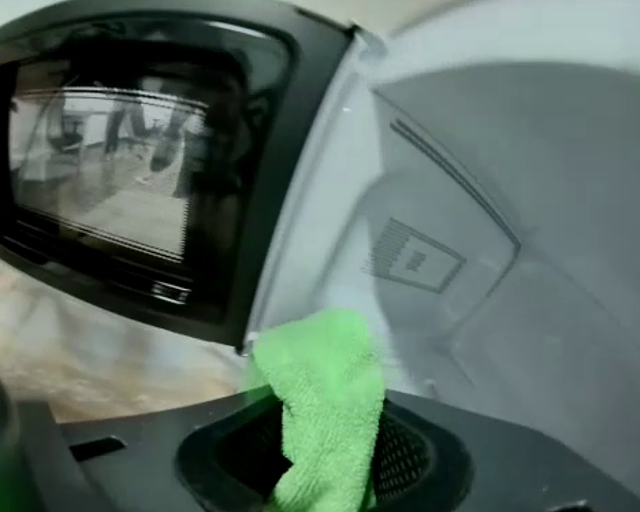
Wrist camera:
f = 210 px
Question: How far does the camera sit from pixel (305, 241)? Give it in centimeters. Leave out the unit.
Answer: 14.2

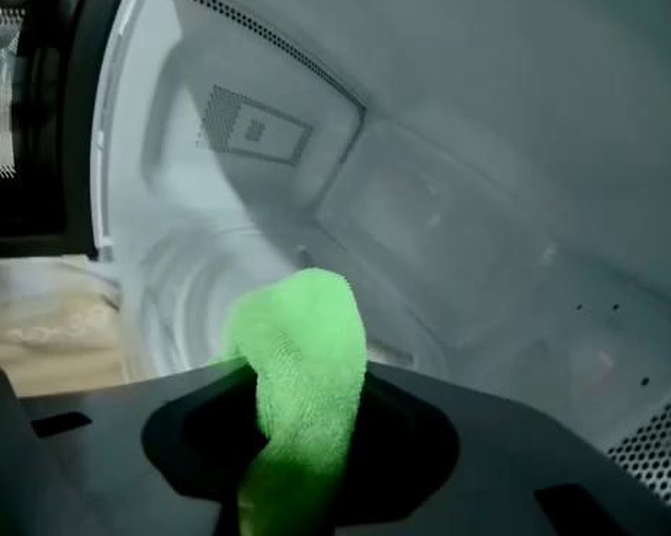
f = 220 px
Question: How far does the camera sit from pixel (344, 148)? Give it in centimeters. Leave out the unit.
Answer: 27.0

